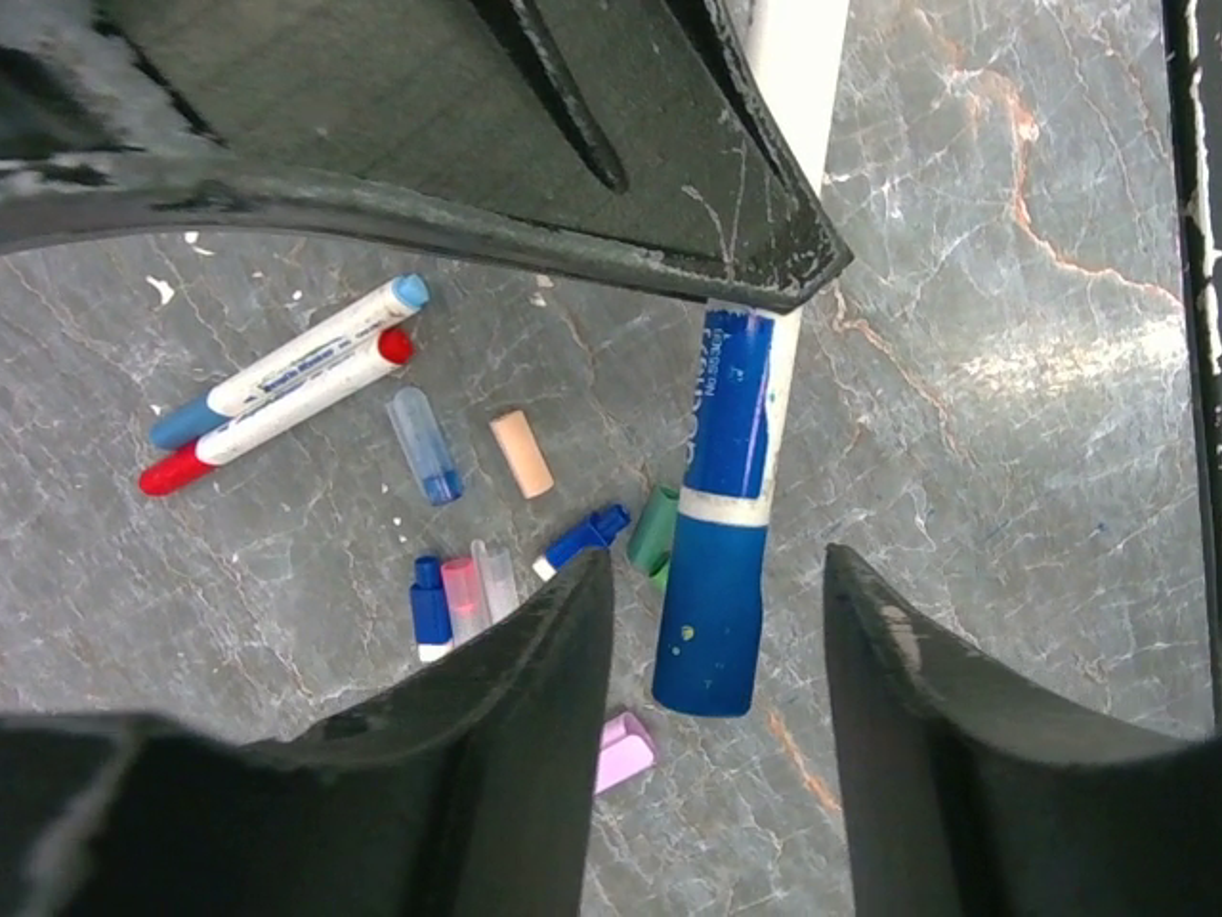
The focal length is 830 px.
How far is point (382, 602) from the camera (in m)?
0.326
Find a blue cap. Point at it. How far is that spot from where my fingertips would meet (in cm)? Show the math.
Where the fingertips would meet: at (716, 564), depth ≈ 14.9 cm
Blue cap: at (430, 612), depth ≈ 31.3 cm
Forward = object depth − fingertip depth = 31.3 − 14.9 = 16.4 cm
Right of the fingertips ≈ -11.1 cm
Down from the fingertips ≈ 3.9 cm
Distance = √(forward² + right² + down²) = √(16.4² + (-11.1)² + 3.9²) = 20.2 cm
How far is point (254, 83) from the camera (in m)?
0.076
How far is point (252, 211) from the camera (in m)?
0.076
